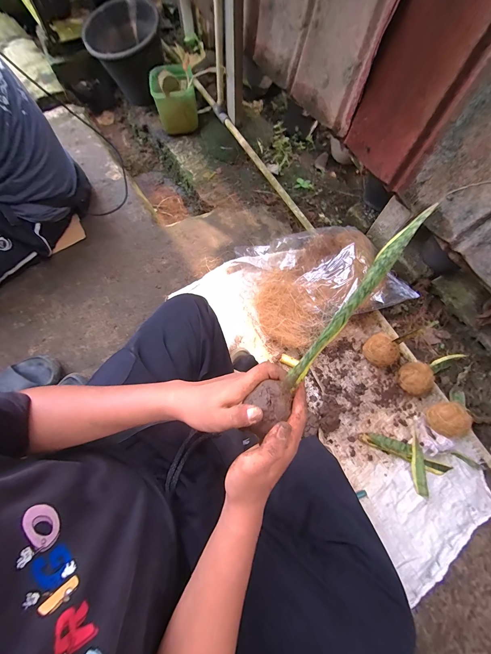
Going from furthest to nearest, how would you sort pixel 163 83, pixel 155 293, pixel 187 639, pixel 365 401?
pixel 163 83 > pixel 155 293 > pixel 365 401 > pixel 187 639

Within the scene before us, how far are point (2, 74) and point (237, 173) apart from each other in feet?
2.18

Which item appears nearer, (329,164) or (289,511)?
(289,511)

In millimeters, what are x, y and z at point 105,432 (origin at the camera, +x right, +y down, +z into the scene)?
(-184, 139, 344)

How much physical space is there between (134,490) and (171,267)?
0.66 meters

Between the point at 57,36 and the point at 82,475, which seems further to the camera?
the point at 57,36

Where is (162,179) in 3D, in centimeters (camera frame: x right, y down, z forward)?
(-38.8, -69.6, 123.4)

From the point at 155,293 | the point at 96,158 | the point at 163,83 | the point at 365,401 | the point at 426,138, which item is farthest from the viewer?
the point at 96,158

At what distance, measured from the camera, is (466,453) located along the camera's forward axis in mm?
672

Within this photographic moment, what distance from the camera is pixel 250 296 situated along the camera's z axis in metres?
0.80

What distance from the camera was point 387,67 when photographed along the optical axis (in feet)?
1.75

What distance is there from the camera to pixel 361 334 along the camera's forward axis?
777mm

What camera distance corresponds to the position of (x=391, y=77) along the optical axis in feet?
1.77

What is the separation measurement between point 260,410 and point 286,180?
980mm

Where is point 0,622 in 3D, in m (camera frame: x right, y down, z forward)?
(-0.157, 0.190, 0.168)

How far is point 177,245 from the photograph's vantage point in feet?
2.91

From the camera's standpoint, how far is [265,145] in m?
1.03

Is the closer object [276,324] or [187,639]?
[187,639]

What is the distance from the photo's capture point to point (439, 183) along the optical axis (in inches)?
21.26

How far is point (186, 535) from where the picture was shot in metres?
0.38

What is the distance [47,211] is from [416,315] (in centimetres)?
112.7

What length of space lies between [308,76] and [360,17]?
0.17 m

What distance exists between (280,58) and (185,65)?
0.39 metres
